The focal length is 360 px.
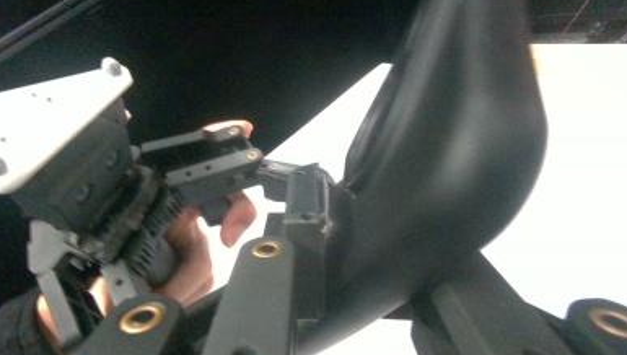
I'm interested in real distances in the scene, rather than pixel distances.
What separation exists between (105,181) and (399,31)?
1.443 meters

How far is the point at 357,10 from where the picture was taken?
4.131ft

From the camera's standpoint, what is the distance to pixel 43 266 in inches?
5.64

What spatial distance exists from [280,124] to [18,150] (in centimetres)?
107.9

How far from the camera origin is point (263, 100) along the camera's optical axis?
3.693ft

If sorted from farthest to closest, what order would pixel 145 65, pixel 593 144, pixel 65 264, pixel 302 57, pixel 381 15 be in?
pixel 381 15
pixel 302 57
pixel 145 65
pixel 593 144
pixel 65 264

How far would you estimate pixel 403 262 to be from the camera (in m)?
0.066

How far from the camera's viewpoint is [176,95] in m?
0.968

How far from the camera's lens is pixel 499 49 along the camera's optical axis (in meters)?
0.057

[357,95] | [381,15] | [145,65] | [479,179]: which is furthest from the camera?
[381,15]

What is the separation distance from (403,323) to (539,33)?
1563mm

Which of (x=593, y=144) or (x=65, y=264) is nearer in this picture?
(x=65, y=264)

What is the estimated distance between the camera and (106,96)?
132 mm

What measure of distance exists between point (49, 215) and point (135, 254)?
0.123 feet

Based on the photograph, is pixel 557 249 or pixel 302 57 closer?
pixel 557 249

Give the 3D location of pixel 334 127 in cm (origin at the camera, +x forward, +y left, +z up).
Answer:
(52.4, -3.1, 7.3)

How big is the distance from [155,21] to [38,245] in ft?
2.996

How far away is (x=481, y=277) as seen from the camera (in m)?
0.065

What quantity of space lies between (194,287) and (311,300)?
0.157 meters

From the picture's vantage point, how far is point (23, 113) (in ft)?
0.412

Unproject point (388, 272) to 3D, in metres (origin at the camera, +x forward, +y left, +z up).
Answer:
(0.068, -0.014, -0.018)

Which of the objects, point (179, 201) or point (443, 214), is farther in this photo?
point (179, 201)

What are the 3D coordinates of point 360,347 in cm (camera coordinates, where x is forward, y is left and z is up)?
(26.6, -3.5, -12.7)
